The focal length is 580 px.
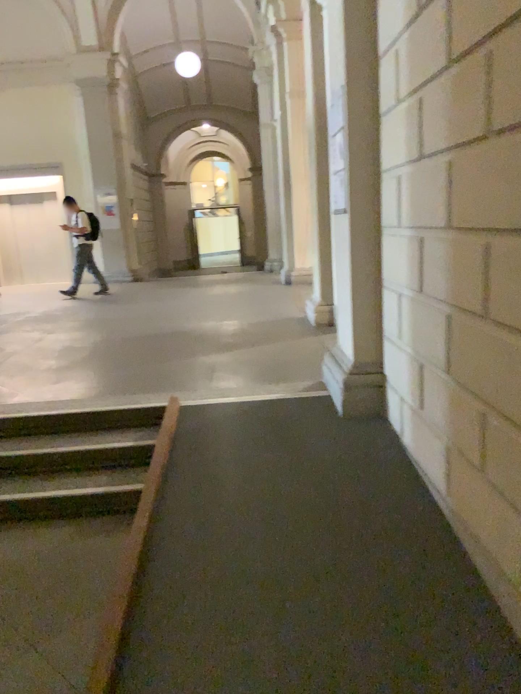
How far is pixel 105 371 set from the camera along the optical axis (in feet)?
14.9

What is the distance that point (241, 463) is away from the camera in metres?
2.96

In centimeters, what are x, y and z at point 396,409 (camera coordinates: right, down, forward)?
(74, 38, 312)

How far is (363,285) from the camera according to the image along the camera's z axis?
3.33 m

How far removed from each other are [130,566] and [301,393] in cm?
190

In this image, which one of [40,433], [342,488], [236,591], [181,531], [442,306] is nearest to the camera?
[236,591]

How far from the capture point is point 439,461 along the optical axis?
2.43 meters

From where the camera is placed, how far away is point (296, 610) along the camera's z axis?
1.97 metres

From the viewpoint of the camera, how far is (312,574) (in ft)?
6.97

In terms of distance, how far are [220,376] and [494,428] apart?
2660 mm

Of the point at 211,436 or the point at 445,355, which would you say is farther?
the point at 211,436

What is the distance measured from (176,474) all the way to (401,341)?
1306mm

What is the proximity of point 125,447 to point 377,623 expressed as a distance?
2.10 m

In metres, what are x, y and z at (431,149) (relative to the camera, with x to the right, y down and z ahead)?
(0.67, -0.74, 2.26)

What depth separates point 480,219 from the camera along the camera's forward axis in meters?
1.84

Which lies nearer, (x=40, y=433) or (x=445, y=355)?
(x=445, y=355)

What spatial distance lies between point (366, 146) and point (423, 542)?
2.07 m

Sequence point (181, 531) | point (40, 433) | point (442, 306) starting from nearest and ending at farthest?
point (442, 306), point (181, 531), point (40, 433)

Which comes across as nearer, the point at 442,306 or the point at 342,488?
the point at 442,306

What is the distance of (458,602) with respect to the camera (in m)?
1.95

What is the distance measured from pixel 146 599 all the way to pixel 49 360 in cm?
326

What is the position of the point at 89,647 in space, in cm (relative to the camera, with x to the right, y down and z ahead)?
(-64, 116, 218)

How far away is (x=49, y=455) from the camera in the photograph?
3527 mm
